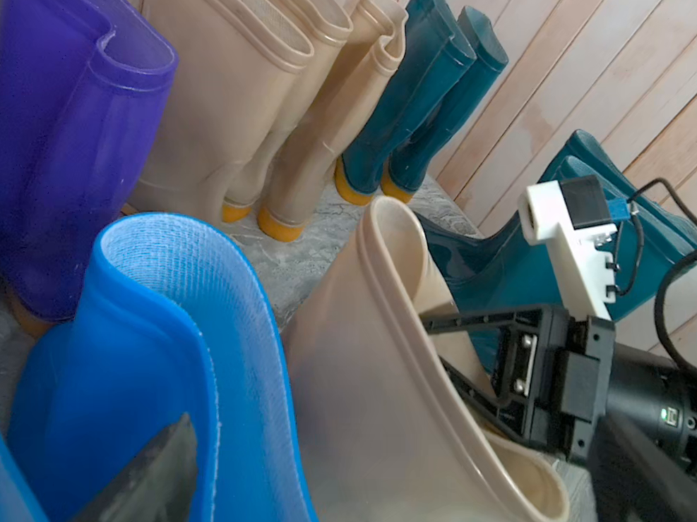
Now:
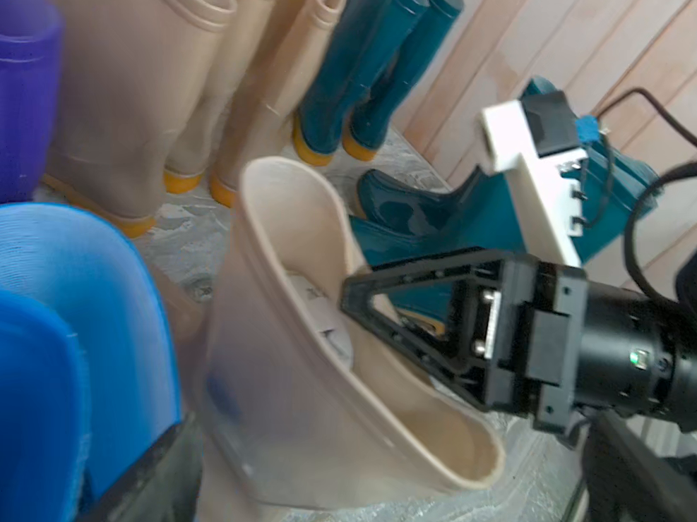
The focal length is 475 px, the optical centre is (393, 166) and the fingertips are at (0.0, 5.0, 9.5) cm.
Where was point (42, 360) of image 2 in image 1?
[170, 357]
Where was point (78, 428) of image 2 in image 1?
[211, 418]
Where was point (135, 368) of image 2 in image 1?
[248, 372]
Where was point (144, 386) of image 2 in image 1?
[256, 390]
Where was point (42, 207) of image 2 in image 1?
[172, 218]
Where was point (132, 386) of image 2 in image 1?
[245, 388]
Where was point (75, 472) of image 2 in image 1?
[212, 456]
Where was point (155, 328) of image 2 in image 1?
[268, 338]
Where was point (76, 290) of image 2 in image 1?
[199, 296]
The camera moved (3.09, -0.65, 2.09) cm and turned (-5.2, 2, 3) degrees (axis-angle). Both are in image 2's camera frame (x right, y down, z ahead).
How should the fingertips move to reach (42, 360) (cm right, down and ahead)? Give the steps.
Same point in image 1: (170, 357)
Lens distortion: small
Corrected for the turn = (170, 357) rotated by (5.2, -2, -3) degrees = (166, 323)
Disparity in x = 166 - 42 = 124 px
Pixels from centre = 166 - 393 = -227 px
Depth = (focal length * move right - pixels from centre * move ahead) / disparity = (475 * 3.09 - (-227) * 2.09) / 124 = (1467.75 - (-474.43)) / 124 = 1942.18 / 124 = 15.7 cm
Right of the camera ≈ -11.6 cm
Down from the camera ≈ 6.0 cm
Offset = (right, down, depth) - fingertips = (-11.6, 6.0, 15.7) - (0.0, 5.0, 9.5) = (-11.6, 1.0, 6.2) cm
If I closed now, would that point be between the fingertips? no
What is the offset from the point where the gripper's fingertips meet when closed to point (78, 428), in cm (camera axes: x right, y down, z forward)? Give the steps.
Same point in image 1: (211, 418)
Lens distortion: small
Corrected for the turn = (211, 418) rotated by (5.2, -2, -3) degrees = (212, 377)
Disparity in x = 212 - 78 = 134 px
Pixels from centre = 212 - 393 = -181 px
Depth = (focal length * move right - pixels from centre * move ahead) / disparity = (475 * 3.09 - (-181) * 2.09) / 134 = (1467.75 - (-378.29)) / 134 = 1846.04 / 134 = 13.8 cm
Right of the camera ≈ -9.2 cm
Down from the camera ≈ 7.1 cm
Offset = (right, down, depth) - fingertips = (-9.2, 7.1, 13.8) - (0.0, 5.0, 9.5) = (-9.2, 2.1, 4.3) cm
If I closed now, would that point be between the fingertips? no
